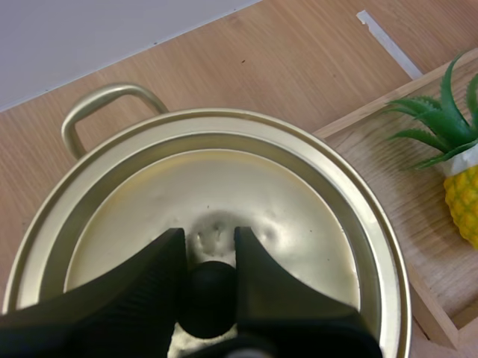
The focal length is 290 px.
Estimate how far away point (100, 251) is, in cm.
13.9
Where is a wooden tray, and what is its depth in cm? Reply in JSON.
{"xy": [442, 262], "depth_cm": 20.1}
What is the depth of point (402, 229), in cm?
20.8
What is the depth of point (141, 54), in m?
0.26
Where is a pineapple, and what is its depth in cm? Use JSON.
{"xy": [452, 136], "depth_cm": 18.1}
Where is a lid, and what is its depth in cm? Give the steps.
Location: (206, 171)
Endpoints: (46, 201), (396, 243)
Apparent size = √((396 - 46)² + (243 - 201)²) = 353 px
Actual size ≈ 16.8 cm
Distance from the camera = focal length · actual size / apparent size = 290 · 16.8 / 353 = 13.8 cm
